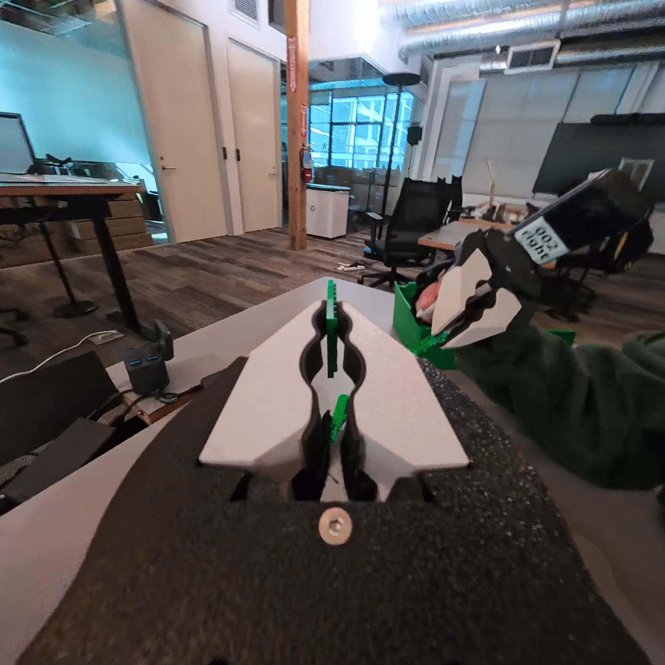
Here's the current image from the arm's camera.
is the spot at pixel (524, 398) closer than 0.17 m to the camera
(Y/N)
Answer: N
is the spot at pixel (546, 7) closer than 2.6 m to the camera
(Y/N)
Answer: N
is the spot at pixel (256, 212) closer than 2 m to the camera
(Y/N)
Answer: N
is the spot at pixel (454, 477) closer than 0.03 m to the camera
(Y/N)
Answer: N
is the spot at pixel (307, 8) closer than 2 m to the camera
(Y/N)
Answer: N
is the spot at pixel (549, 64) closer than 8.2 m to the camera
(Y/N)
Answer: Y
